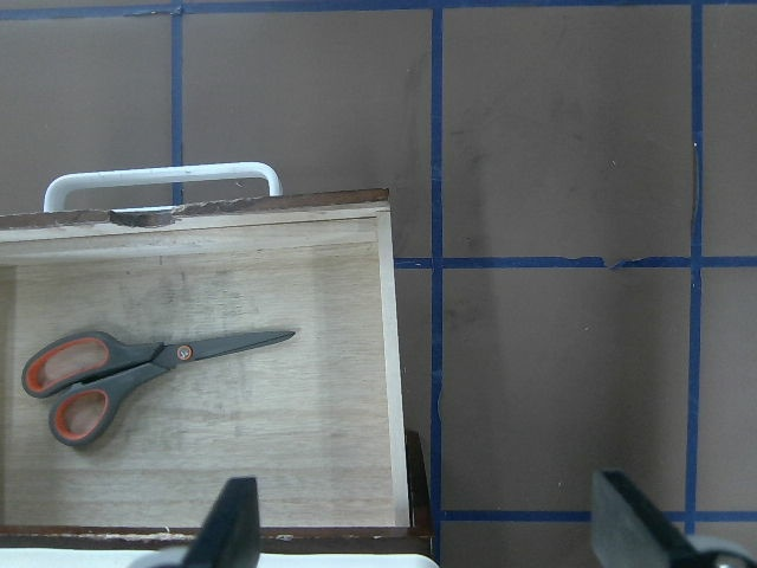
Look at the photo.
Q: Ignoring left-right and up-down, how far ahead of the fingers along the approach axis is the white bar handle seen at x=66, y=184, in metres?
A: About 0.229 m
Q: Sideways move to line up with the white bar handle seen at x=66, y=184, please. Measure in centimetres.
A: 23.2 cm left
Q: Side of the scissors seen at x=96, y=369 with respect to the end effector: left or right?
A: Left
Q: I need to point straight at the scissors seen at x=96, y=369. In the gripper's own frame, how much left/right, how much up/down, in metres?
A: 0.217 m left, 0.026 m down
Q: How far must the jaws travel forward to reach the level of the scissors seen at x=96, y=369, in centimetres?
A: About 22.6 cm
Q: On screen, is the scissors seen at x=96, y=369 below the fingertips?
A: No
